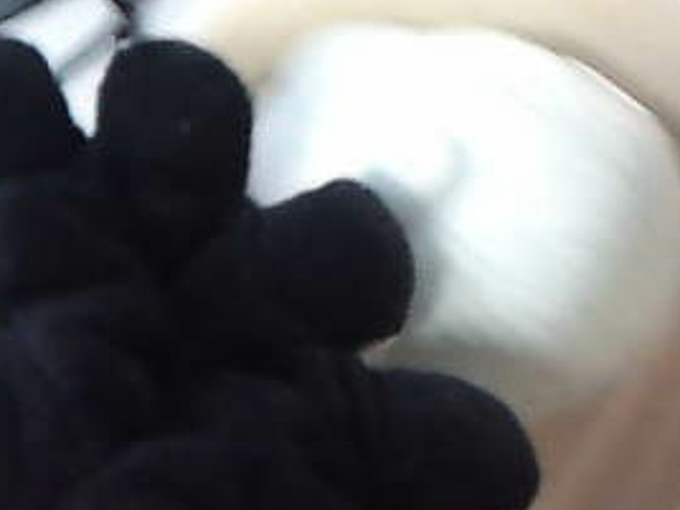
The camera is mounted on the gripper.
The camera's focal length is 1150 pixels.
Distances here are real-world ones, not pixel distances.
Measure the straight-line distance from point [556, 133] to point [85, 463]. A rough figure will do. About 0.09 meters
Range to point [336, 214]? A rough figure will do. About 0.12 meters
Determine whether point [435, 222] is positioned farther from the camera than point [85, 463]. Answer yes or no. Yes
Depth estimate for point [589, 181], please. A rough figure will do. About 0.16 meters
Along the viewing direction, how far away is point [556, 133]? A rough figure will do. About 0.16 meters
